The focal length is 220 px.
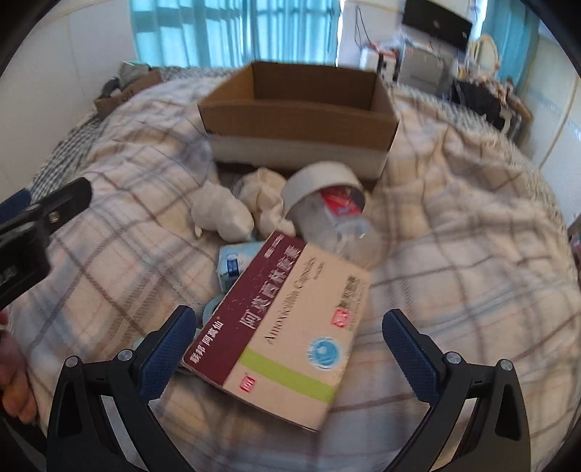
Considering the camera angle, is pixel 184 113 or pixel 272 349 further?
pixel 184 113

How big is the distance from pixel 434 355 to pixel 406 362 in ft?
0.052

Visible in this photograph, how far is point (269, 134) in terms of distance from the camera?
22.3 centimetres

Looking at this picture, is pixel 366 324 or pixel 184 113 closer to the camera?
pixel 366 324

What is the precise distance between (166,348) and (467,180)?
410 mm

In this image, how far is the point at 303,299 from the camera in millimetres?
122

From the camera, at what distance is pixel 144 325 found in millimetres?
124

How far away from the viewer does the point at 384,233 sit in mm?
224

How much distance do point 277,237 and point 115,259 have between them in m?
0.126

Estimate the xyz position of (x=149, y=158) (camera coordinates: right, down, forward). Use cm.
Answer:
(-18.0, -10.8, 23.0)

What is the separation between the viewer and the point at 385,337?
9.8 centimetres

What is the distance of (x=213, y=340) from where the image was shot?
0.100m

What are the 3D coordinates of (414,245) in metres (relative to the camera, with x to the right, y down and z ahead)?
(0.113, 0.002, 0.181)

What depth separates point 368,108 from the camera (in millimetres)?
323

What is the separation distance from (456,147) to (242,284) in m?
0.408

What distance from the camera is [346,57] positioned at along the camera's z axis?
5.287 ft

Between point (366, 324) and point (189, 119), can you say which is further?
point (189, 119)

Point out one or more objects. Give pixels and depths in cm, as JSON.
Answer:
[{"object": "white lid", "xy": [316, 179], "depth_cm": 19.1}, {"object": "light blue packet", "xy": [232, 265], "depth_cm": 17.0}]
